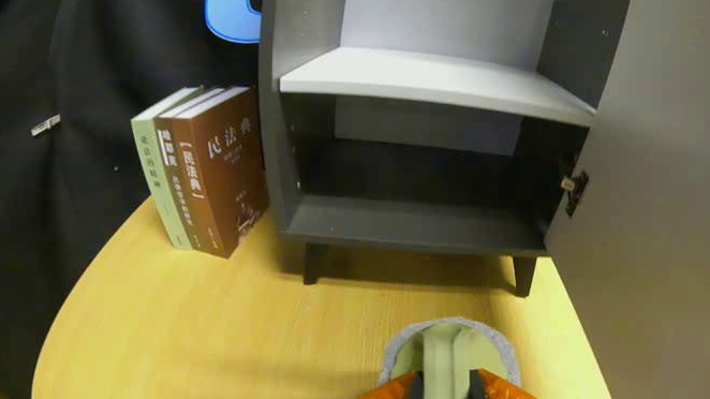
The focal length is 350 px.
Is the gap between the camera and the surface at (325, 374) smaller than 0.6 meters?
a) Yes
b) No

a) Yes

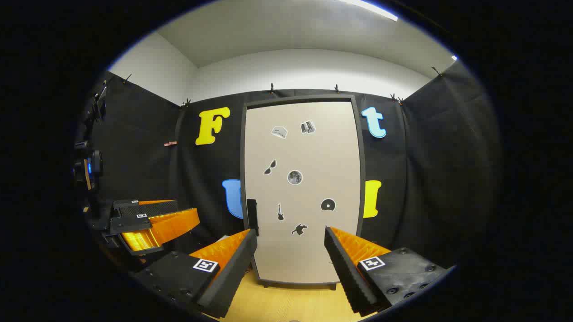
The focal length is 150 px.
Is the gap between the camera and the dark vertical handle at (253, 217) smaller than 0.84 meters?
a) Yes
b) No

a) Yes

